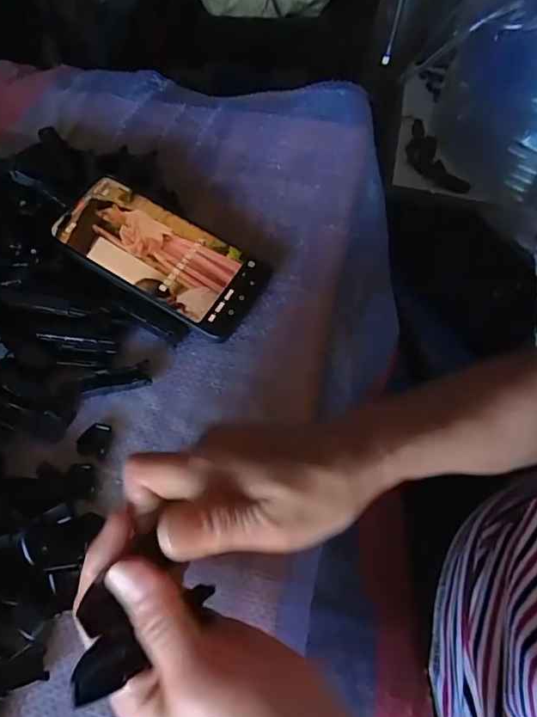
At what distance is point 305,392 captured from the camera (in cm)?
34.1

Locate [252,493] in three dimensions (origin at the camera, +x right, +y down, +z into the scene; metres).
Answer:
(-0.008, 0.057, 0.208)

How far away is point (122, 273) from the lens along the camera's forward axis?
35.7 cm

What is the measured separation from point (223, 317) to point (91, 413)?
0.116 metres

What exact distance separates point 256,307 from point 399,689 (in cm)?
27.6

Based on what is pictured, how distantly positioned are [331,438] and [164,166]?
0.976 ft

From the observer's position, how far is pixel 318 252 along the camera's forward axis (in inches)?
16.07

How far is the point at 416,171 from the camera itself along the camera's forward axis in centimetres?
82.5

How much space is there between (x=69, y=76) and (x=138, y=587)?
557mm

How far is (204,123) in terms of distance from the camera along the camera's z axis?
49.7 centimetres

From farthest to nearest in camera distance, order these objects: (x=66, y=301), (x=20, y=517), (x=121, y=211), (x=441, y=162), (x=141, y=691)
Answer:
(x=441, y=162)
(x=121, y=211)
(x=66, y=301)
(x=20, y=517)
(x=141, y=691)

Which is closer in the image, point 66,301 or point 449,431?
point 449,431

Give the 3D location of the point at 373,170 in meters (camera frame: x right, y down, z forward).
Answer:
(0.094, -0.173, 0.472)

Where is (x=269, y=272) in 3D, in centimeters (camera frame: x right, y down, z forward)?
(-0.1, -6.6, 38.6)

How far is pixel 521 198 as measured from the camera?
0.807m

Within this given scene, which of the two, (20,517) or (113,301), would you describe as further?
(113,301)

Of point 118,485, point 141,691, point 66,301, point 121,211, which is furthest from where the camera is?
point 121,211

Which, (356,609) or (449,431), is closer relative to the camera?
(449,431)

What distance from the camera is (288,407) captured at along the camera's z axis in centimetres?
33.1

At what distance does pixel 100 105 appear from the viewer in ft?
1.648

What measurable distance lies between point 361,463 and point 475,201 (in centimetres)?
70.0

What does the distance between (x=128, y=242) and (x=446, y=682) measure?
1.240 feet

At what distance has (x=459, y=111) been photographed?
794 millimetres
